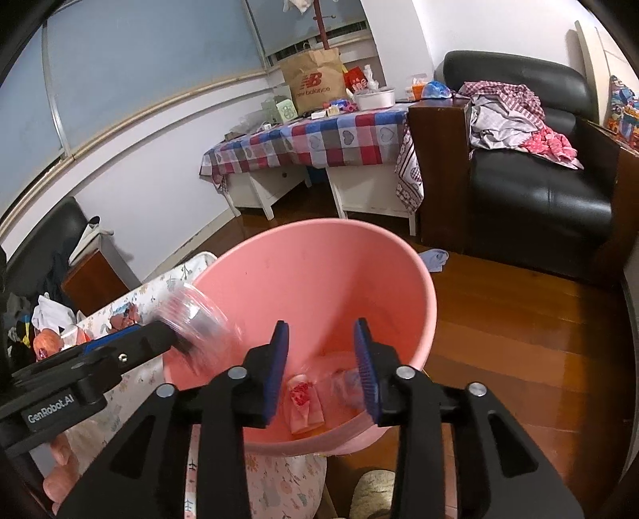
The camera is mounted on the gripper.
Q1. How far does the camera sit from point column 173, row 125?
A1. 114.0cm

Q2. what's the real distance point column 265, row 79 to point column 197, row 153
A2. 83.3cm

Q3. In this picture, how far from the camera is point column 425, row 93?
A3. 76.6cm

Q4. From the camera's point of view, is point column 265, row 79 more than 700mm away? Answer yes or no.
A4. Yes

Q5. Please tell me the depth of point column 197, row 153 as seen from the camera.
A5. 134.3cm

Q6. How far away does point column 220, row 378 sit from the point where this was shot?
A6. 7.3cm

